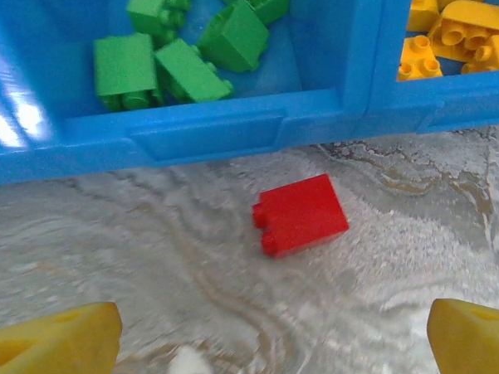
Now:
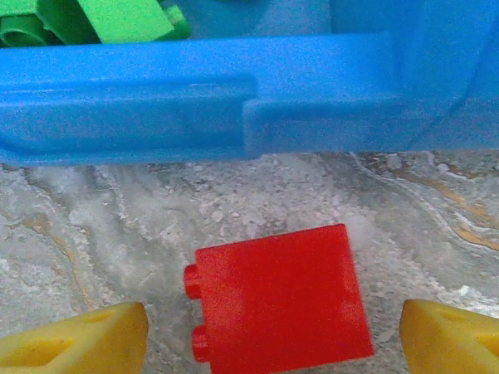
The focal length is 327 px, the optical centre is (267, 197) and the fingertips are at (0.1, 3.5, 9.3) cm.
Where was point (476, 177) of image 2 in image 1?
[388, 155]
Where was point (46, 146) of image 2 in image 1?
[168, 155]
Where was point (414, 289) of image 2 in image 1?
[366, 215]
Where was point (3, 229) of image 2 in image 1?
[124, 213]
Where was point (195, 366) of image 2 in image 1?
[254, 273]
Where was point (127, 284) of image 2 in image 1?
[207, 235]
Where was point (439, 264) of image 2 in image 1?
[377, 201]
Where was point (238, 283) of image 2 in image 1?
[283, 206]
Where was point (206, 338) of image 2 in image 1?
[272, 236]
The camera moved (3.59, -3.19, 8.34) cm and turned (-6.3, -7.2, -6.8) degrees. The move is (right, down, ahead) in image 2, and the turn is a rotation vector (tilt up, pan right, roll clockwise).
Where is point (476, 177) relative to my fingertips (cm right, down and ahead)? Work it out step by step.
Same point in image 1: (388, 155)
Lens distortion: small
Corrected for the turn = (388, 155) rotated by (6.3, 7.2, 6.8) degrees = (447, 133)
Shift in y = 133 - 177 = -44 px
Pixels from centre = 133 - 197 = -64 px
Depth = (focal length · move down - pixels from centre · move ahead) / shift = (327 · (-3.19) - (-64) · 8.34) / (-44) = (-1043.13 - (-533.76)) / (-44) = -509.37 / (-44) = 11.6 cm
Right of the camera = (x - centre x) · depth / focal length = (476 - 267) · 11.6 / 327 = 7.4 cm
Down from the camera = (y - centre y) · depth / focal length = (177 - 197) · 11.6 / 327 = -0.7 cm
From the fingertips = (right, down, depth) - fingertips = (7.4, -0.7, 11.6) - (0.1, 3.5, 9.3) = (7.3, -4.2, 2.3) cm
Between the fingers? no
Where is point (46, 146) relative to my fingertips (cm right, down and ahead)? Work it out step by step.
Same point in image 1: (168, 155)
Lens distortion: small
Corrected for the turn = (168, 155) rotated by (6.3, 7.2, 6.8) degrees = (217, 111)
Shift in x = 217 - 46 = 171 px
Pixels from centre = 217 - 267 = -50 px
Depth = (focal length · move right - pixels from centre · move ahead) / shift = (327 · 3.59 - (-50) · 8.34) / 171 = (1173.93 - (-417)) / 171 = 1590.93 / 171 = 9.3 cm
Right of the camera = (x - centre x) · depth / focal length = (46 - 267) · 9.3 / 327 = -6.3 cm
Down from the camera = (y - centre y) · depth / focal length = (146 - 197) · 9.3 / 327 = -1.5 cm
From the fingertips = (right, down, depth) - fingertips = (-6.3, -1.5, 9.3) - (0.1, 3.5, 9.3) = (-6.4, -5.0, 0.0) cm
Between the fingers? no
